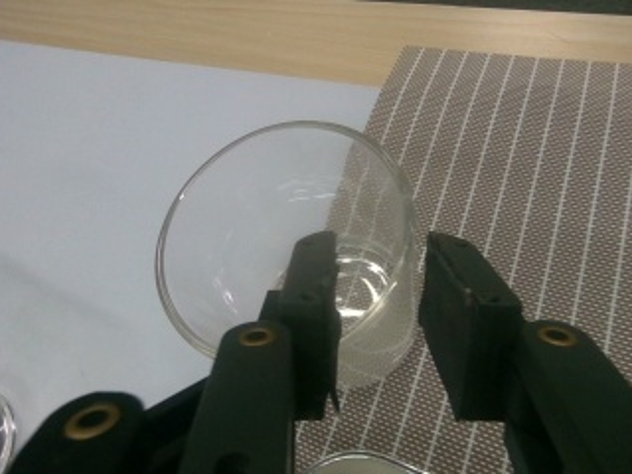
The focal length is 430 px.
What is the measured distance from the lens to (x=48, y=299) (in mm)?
245

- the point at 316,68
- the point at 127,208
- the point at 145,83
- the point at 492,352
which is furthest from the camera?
the point at 145,83

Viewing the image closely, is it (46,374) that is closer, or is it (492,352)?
(492,352)

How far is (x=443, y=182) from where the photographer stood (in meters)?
0.20

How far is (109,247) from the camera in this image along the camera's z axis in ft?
0.81

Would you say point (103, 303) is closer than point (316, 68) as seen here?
Yes

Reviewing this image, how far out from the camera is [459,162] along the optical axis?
20.6cm

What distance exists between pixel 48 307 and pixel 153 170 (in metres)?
0.10

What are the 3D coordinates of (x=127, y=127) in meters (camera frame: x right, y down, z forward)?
(-0.124, -0.072, 0.289)

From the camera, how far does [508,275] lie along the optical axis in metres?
0.18

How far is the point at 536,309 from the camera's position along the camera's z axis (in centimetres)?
16.7

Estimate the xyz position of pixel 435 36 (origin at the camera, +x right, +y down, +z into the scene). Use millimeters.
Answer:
(75, -126, 265)

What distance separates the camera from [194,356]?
0.20 m

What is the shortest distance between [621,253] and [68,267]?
0.28 m

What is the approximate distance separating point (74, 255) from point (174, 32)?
7.99 inches

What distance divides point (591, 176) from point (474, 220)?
5.5 centimetres

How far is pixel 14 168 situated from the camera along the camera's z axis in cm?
30.4

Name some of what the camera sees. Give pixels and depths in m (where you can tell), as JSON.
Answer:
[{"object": "clear glass", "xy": [249, 218]}, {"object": "striped placemat", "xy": [563, 149], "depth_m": 0.193}]
